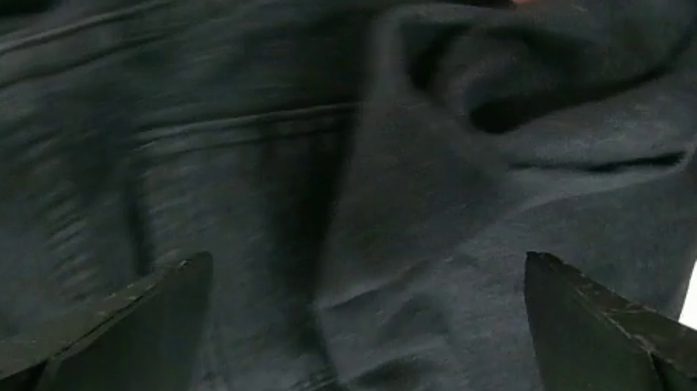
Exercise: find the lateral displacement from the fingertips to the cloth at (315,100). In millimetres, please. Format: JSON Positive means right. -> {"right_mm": -17}
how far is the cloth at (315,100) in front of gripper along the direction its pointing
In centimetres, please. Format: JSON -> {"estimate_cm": 5.9}
